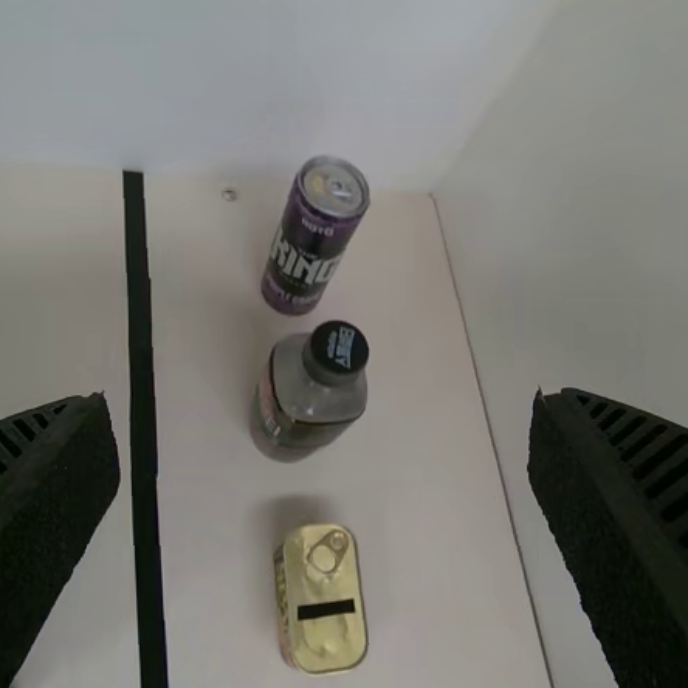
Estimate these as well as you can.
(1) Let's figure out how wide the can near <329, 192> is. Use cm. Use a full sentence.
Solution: The span of the can near <329, 192> from edge to edge is 5.3 cm.
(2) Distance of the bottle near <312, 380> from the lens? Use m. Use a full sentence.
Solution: The z-distance from the camera to the bottle near <312, 380> is 0.390 m.
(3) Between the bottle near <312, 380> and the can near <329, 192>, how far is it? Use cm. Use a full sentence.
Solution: Taking depth into account, the can near <329, 192> and the bottle near <312, 380> are 14.5 cm apart.
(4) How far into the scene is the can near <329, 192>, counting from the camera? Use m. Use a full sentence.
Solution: From the lens, the can near <329, 192> is about 0.442 m away.
